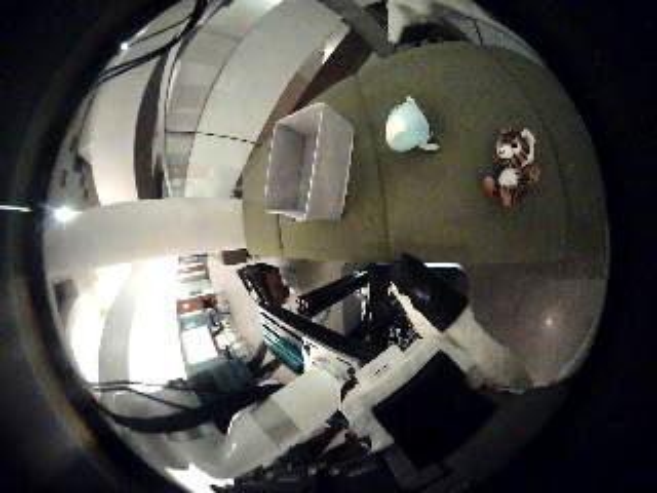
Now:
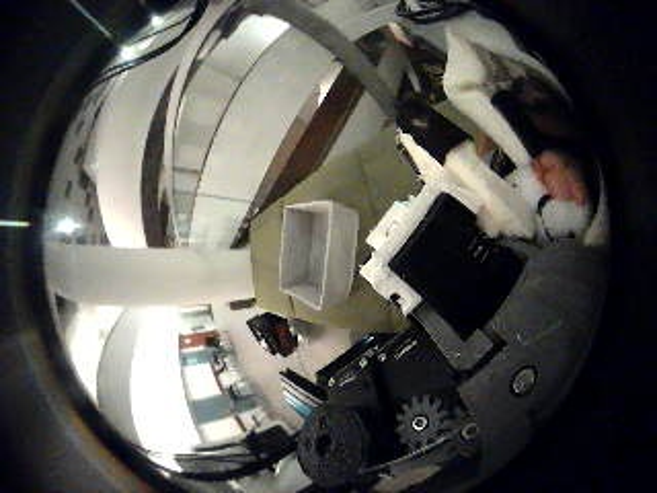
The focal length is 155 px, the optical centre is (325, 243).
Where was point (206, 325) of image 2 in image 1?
[204, 289]
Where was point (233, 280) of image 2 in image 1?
[224, 227]
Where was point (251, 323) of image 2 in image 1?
[242, 273]
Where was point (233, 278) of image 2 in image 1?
[224, 225]
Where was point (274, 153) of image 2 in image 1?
[273, 103]
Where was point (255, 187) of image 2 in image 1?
[254, 140]
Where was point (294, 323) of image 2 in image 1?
[286, 275]
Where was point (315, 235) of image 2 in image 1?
[307, 158]
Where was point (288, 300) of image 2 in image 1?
[277, 238]
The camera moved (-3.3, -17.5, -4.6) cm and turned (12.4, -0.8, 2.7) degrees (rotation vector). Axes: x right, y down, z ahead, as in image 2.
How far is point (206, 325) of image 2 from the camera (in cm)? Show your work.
Match in image 1: (204, 289)
Lens distortion: too large to triangulate
Depth by eye: about 566.1 cm
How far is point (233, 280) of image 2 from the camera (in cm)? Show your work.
Match in image 1: (224, 227)
Lens distortion: too large to triangulate
Depth by eye: about 127.1 cm
